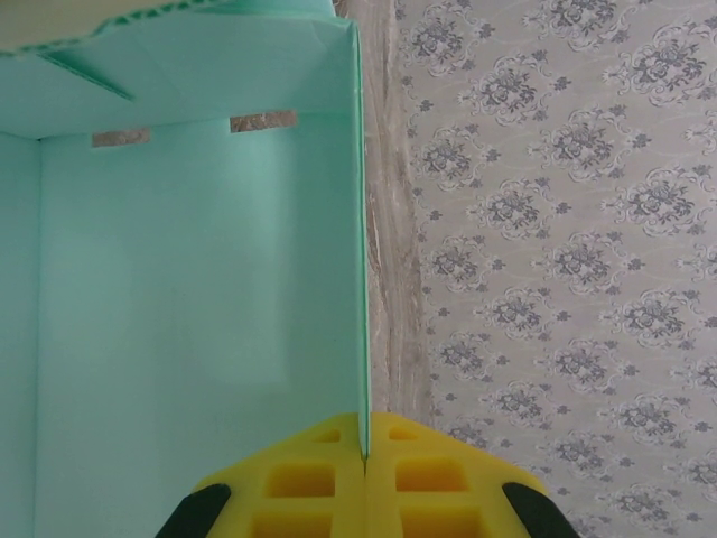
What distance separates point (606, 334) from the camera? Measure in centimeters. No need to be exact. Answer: Its depth is about 45 cm.
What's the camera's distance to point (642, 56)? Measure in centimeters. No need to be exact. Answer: It's about 37 cm away.
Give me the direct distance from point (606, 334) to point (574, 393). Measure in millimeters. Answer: 81 mm or so.
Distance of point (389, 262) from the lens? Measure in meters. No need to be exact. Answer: About 0.40 m from the camera.
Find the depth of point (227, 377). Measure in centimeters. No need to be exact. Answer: Roughly 14 cm from the viewpoint.
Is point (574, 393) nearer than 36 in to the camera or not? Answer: Yes.
